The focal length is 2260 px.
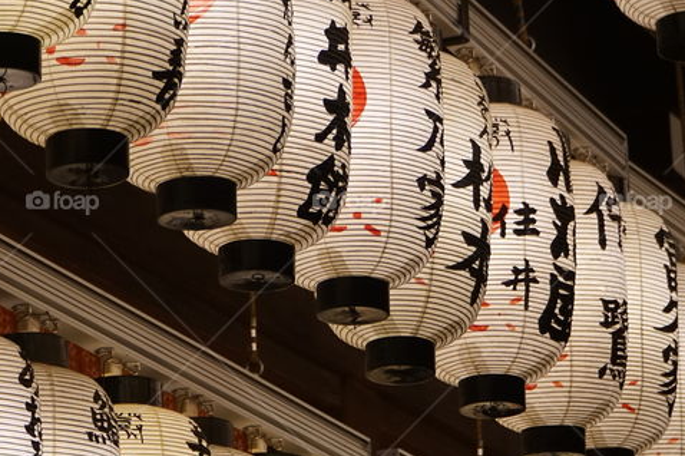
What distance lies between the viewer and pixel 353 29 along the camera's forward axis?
5.08 m

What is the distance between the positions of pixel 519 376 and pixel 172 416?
1.01m

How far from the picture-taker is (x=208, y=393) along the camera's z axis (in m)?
5.72

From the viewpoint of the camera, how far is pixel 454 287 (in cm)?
522

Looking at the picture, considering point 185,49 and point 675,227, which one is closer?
point 185,49

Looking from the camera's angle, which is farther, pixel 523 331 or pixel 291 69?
pixel 523 331

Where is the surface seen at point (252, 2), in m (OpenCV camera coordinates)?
(-0.18, -0.45, 4.47)

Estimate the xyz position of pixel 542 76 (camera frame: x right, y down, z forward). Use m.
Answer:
(0.60, -0.45, 6.77)

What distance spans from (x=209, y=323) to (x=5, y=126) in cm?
101

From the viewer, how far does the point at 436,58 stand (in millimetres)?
5241

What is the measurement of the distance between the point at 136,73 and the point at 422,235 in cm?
109

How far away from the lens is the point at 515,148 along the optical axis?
227 inches

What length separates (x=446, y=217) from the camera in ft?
17.0

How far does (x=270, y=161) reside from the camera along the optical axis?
14.6ft

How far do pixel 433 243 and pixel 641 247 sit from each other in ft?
4.84

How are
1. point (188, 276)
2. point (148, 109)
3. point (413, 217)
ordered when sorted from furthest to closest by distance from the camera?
1. point (188, 276)
2. point (413, 217)
3. point (148, 109)

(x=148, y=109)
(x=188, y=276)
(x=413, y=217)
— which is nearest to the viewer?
(x=148, y=109)

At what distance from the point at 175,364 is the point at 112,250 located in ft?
2.87

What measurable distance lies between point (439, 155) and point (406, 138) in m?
0.11

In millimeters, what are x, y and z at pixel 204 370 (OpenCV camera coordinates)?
(-349, 360, 5703)

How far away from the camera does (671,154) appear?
9.28 m

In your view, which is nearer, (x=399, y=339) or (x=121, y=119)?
(x=121, y=119)

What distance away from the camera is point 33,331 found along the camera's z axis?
5.00m
